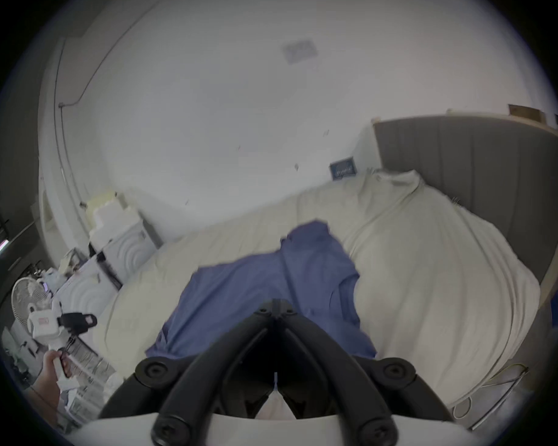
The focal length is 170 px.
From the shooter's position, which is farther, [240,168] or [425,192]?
[240,168]

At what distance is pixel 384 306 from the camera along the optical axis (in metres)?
0.284

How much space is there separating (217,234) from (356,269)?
900 mm

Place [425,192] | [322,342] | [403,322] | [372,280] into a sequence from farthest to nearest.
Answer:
[425,192]
[372,280]
[403,322]
[322,342]

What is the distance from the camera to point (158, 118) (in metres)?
1.062

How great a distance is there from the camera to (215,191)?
1.314 metres

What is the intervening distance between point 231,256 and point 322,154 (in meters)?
0.895

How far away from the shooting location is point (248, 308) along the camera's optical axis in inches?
16.79

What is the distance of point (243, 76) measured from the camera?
906 mm

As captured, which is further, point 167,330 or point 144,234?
point 144,234

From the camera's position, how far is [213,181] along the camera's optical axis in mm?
1281

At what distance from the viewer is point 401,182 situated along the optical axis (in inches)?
25.10

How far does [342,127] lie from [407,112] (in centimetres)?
56.5

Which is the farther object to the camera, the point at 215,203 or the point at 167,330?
the point at 215,203

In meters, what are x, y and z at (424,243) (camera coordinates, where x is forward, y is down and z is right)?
(0.346, 0.053, 0.380)

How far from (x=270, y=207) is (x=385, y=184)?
28.09 inches

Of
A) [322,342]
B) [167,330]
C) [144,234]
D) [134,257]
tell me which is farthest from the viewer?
[144,234]

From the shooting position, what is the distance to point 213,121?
1.074 m

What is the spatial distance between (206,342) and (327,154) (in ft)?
3.978

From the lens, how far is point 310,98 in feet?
3.123

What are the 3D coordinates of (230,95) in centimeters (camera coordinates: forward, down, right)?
(97.9, -91.1, -34.0)

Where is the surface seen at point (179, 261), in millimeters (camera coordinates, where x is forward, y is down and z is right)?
(911, 229, -601)

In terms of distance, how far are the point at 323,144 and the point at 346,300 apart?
1041 mm
